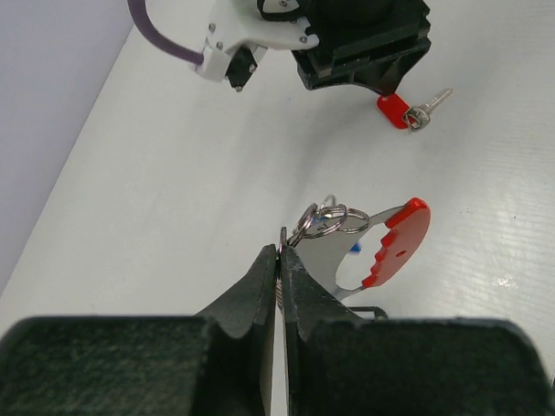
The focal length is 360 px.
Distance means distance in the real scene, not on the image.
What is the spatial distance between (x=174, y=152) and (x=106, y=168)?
5.37 inches

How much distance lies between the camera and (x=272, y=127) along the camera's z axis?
16.67 inches

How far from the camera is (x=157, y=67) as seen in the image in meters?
0.575

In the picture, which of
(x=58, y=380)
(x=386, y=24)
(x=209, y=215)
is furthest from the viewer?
(x=209, y=215)

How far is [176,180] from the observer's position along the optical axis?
1.544 ft

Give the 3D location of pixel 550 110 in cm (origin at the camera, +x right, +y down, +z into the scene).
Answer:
(22.4, -8.0, 28.9)

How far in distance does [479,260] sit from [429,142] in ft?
0.377

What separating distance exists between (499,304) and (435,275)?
0.160 feet

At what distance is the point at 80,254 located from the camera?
51.7cm

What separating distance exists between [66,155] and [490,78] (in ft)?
2.054

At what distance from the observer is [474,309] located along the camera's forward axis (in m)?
0.270

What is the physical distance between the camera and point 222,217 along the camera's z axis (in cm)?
41.6

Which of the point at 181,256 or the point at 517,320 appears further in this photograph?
the point at 181,256

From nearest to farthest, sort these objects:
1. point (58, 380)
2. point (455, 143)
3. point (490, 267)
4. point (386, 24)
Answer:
point (58, 380) < point (386, 24) < point (490, 267) < point (455, 143)

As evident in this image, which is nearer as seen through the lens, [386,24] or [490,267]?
[386,24]

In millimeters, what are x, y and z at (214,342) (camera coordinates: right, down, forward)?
(-6, 13, 34)

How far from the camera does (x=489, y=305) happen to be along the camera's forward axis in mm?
266

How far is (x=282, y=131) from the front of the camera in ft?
1.359

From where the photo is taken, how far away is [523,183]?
0.922 feet

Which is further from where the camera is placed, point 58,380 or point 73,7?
point 73,7

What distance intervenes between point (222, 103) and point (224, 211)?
15.5 centimetres

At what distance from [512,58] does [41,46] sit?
2.051 feet

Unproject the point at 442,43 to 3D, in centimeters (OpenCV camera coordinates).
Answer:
(16.5, -16.4, 35.3)
